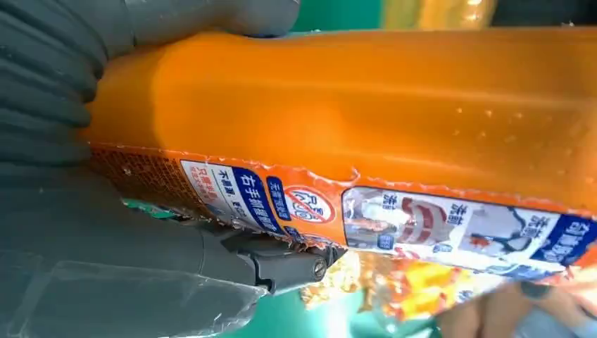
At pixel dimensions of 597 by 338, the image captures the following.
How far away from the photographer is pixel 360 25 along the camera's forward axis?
0.764 feet

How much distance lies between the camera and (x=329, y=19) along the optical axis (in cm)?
22.3

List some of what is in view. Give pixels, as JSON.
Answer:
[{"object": "bottle", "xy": [386, 105]}]

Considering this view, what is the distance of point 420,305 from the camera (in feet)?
1.542
